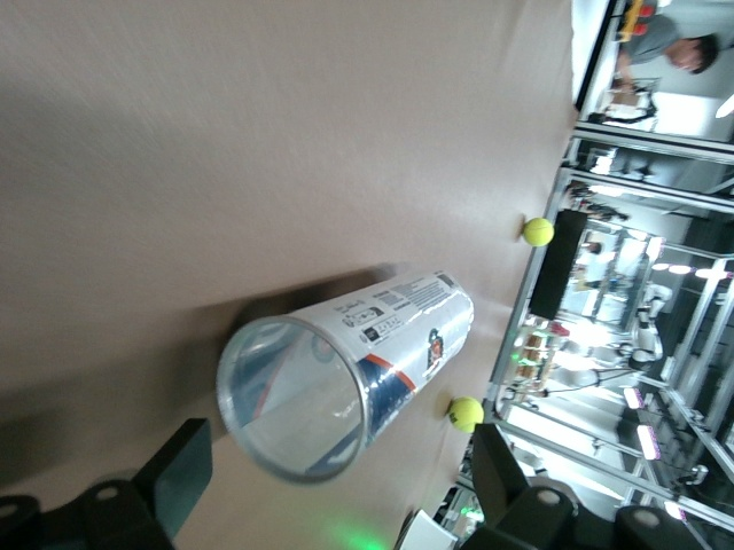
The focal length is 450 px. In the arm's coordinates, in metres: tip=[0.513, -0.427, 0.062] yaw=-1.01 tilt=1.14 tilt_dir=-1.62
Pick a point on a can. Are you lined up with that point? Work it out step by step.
Can: pixel (314, 378)
Going straight down, the gripper lands at: (203, 378)
Gap right in the image ≈ 0.039 m
Gap up in the image ≈ -0.023 m
Image right, in the arm's axes = (cos(yaw), sin(yaw)) = (cos(-1.01), sin(-1.01)) = (0.532, -0.847)
Image up, in the arm's axes = (-sin(yaw), cos(yaw)) = (0.847, 0.532)
Move = gap right × image right + gap up × image up = 0.039 × (0.532, -0.847) + (-0.023) × (0.847, 0.532) = (0.001, -0.045) m
Goal = tip + move = (0.513, -0.427) + (0.001, -0.045) = (0.514, -0.472) m
Distance to move = √(0.001² + (-0.045)²) = 0.045 m
Lined up (within 0.02 m)? 0.045 ≥ 0.02, so no
